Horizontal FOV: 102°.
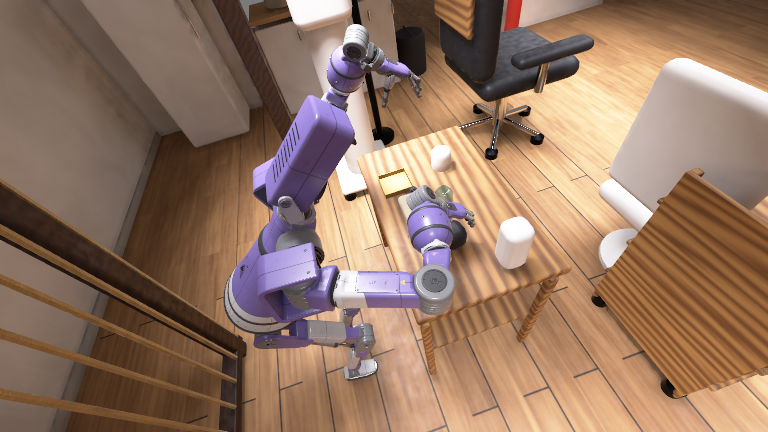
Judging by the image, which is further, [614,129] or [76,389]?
[614,129]

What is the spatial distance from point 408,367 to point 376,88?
2889 millimetres

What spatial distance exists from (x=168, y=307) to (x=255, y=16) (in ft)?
8.612

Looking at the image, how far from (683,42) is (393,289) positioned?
14.008 feet

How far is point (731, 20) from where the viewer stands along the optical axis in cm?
324.2

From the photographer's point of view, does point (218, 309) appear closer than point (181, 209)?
Yes

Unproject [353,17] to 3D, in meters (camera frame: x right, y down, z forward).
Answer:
(-0.208, -1.355, 2.145)

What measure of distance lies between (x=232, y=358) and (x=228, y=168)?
1929mm

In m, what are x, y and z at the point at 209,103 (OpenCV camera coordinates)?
(-1.686, -1.087, 3.037)

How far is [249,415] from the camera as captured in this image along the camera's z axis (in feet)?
5.334

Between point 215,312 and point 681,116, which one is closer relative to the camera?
point 681,116

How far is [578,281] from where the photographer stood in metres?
1.792

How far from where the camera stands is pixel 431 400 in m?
1.538

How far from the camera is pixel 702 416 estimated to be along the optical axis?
134.2cm

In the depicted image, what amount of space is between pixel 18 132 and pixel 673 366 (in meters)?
3.802

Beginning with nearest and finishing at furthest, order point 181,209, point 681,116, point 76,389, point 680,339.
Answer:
point 681,116 < point 680,339 < point 76,389 < point 181,209

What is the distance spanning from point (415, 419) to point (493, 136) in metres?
2.046

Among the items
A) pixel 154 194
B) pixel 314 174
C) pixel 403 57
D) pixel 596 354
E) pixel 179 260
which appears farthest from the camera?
pixel 403 57

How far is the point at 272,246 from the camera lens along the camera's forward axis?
33.54 inches

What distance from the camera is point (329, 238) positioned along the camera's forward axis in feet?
7.473

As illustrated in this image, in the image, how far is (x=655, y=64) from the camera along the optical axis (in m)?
2.974

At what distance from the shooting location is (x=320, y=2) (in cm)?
155.6

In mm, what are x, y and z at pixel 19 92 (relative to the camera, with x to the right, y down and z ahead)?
(-2458, -833, 2119)
